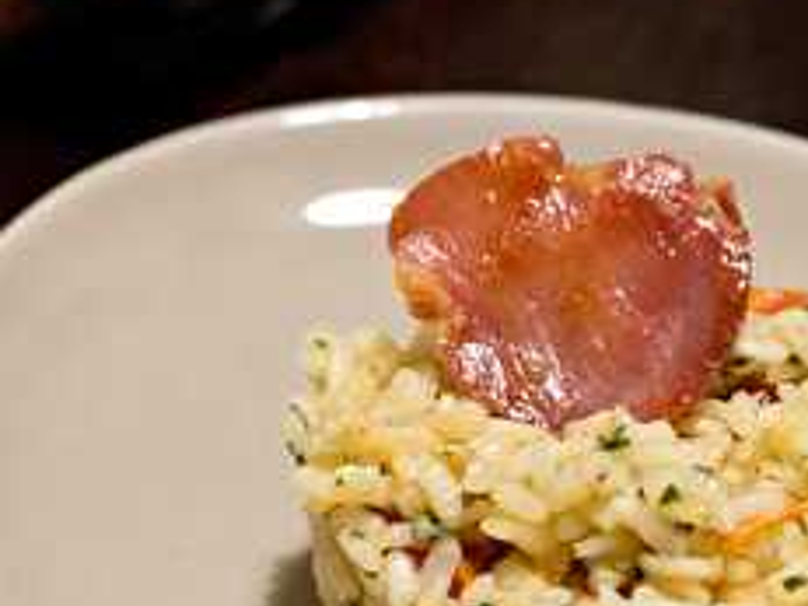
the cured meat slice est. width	4.2 centimeters.
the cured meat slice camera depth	51.9 centimeters.
